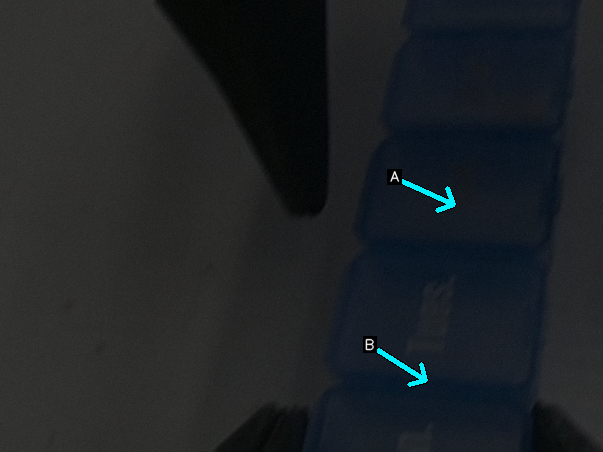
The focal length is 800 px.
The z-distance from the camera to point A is 6.1 inches.
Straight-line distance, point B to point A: 1.5 inches.
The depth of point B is 5.4 inches.
